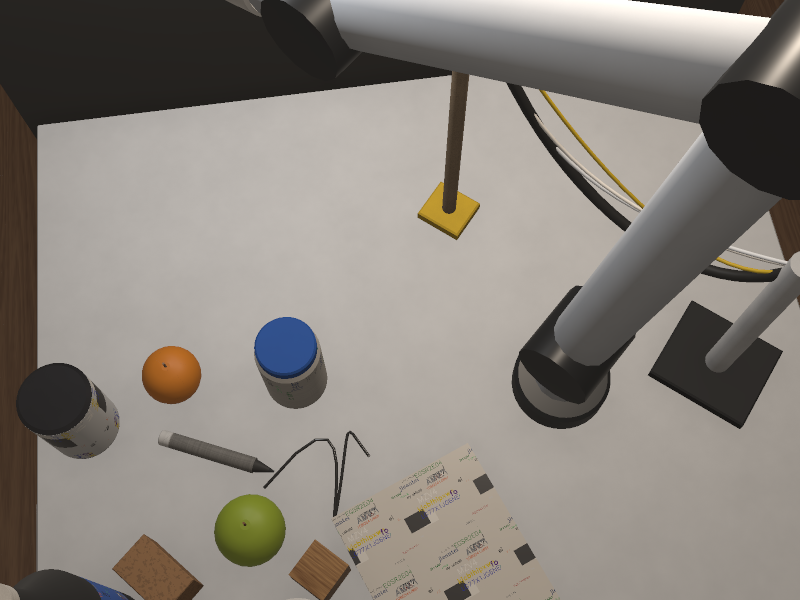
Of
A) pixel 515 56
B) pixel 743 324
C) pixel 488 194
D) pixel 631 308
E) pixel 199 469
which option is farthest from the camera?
pixel 488 194

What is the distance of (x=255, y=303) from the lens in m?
1.112

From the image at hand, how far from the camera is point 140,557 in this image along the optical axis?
3.130 ft

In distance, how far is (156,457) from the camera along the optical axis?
3.431ft

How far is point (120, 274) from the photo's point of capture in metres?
1.127

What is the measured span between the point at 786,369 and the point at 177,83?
0.774 meters

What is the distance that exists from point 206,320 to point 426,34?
551mm

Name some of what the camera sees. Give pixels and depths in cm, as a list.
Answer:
- jar (290,362): 96.2 cm
- box (156,573): 94.8 cm

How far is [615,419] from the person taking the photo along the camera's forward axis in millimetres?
1059

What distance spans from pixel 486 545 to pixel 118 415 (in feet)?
1.366

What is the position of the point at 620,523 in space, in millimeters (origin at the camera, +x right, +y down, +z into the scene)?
(229, 233, 1016)

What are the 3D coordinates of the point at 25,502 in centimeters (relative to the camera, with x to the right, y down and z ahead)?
(-68.7, 37.1, 179.2)

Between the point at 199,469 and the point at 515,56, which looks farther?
the point at 199,469

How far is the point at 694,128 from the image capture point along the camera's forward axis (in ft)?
3.925

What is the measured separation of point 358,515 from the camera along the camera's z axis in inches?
39.80

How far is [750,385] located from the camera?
105.6 centimetres

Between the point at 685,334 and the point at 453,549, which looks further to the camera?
the point at 685,334

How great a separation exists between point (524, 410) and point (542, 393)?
32mm
